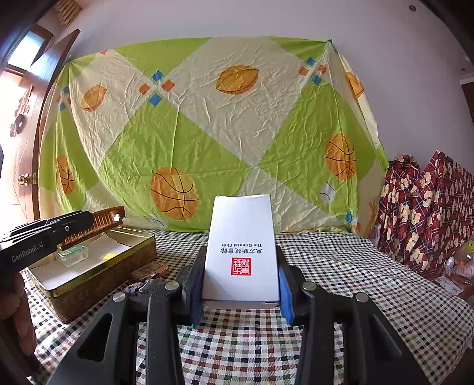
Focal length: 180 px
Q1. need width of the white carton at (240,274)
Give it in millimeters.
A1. It's about 39 millimeters across.

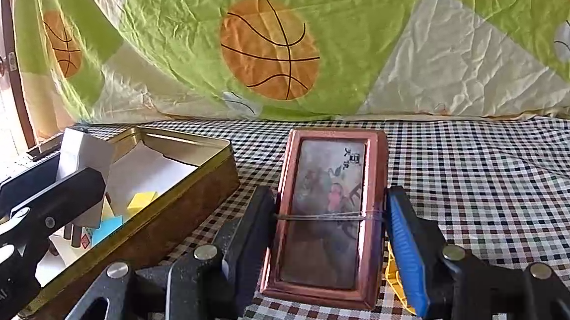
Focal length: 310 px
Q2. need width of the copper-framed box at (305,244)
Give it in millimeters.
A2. It's about 39 millimeters across.

